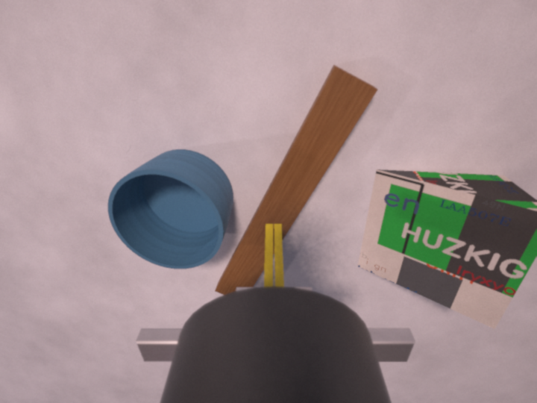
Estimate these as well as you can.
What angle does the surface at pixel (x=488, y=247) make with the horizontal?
Approximately 32°
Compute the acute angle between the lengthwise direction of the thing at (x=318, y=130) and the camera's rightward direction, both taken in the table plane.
Approximately 65°
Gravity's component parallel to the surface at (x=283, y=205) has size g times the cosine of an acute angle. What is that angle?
Approximately 90°
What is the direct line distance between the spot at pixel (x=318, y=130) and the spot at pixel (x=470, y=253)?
Approximately 109 millimetres
